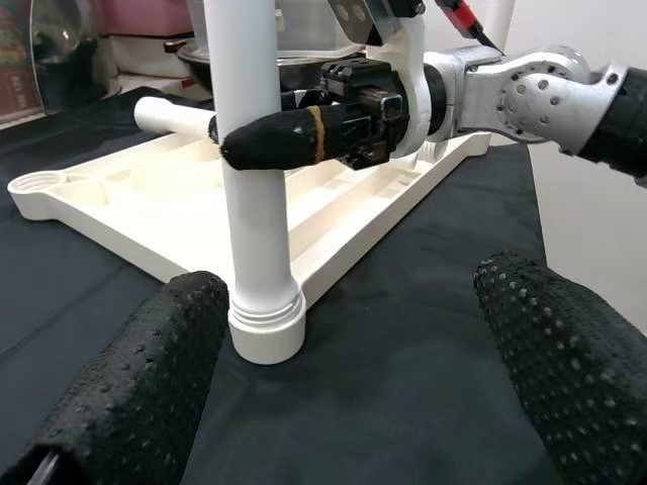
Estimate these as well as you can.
camera-to-point (361,135) distance (inches): 9
range to the upright leg seen at (248,201) (inches): 9
point (355,239) range from camera (inches): 14
point (291,412) distance from viewpoint (inches): 10
measured depth of point (372,119) (inches): 9
viewer distance to point (382,395) (inches): 11
